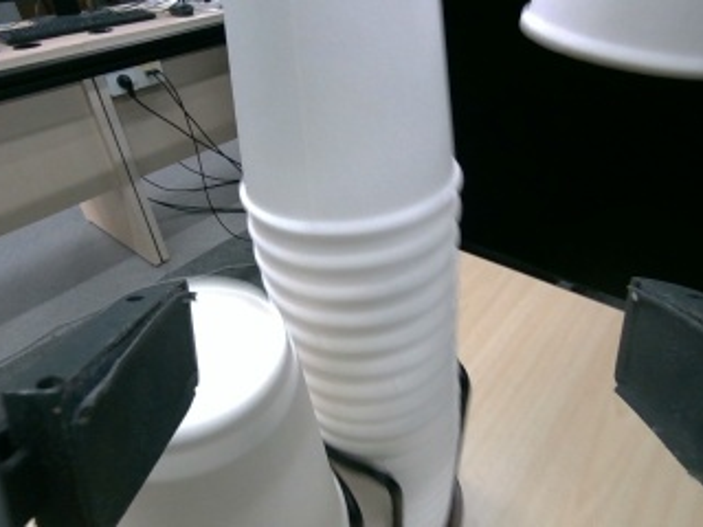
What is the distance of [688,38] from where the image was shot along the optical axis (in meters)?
0.156

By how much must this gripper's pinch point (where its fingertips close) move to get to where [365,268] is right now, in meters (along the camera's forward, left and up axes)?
(0.071, 0.008, 0.005)

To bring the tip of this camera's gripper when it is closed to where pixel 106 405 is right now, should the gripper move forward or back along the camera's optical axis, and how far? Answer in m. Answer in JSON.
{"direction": "back", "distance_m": 0.047}

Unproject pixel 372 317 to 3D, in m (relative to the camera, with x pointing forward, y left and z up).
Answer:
(0.198, -0.009, -0.022)

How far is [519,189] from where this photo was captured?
0.655 metres

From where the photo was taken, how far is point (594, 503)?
12.93 inches

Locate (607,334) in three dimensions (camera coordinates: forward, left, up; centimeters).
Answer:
(45.4, -25.0, -7.0)

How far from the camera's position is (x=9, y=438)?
2.35 inches

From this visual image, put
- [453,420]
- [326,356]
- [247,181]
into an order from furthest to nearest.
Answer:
[453,420]
[326,356]
[247,181]

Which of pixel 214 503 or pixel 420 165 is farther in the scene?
pixel 420 165

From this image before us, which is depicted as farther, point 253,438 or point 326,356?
point 326,356

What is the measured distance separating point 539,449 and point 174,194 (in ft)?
6.331

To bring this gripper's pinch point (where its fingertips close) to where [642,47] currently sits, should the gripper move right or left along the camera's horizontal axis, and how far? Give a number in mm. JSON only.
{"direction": "right", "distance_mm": 88}

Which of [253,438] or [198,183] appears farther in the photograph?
[198,183]

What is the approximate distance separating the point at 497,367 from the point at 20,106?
1.401 metres

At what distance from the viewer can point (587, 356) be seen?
0.435 m

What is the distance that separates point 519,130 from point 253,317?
0.567m

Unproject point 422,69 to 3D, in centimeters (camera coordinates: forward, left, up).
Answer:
(16.1, -2.4, 6.6)

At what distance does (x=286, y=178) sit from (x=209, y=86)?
1666 mm

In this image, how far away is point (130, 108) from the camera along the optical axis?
4.889 ft

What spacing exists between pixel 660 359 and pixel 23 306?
1.938 meters

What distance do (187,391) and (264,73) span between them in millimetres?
110

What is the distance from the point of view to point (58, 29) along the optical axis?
144.9 cm

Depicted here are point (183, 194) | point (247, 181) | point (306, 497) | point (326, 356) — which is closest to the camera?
point (306, 497)

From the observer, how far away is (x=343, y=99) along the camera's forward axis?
156 mm

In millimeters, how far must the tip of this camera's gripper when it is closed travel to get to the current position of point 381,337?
93

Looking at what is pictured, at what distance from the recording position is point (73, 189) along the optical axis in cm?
145.3
